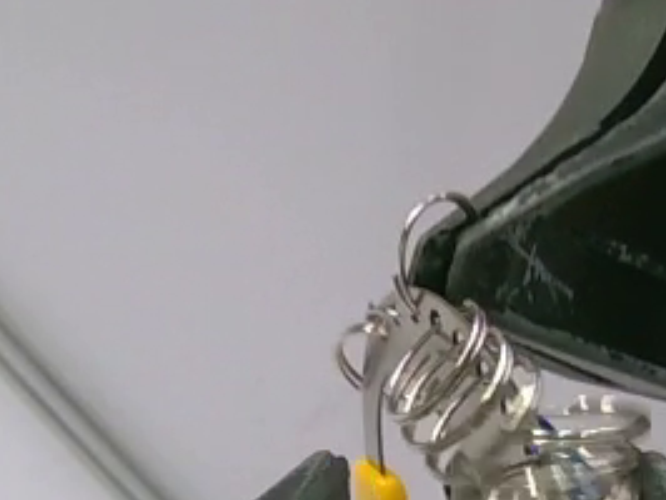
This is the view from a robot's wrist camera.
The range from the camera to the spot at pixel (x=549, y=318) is 186 mm.
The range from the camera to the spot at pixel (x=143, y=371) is 940 mm.
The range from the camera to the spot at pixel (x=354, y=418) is 880 mm.
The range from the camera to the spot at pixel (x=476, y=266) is 175 mm.
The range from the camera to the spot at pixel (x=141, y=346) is 930 mm.
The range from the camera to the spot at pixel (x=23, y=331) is 970 mm.
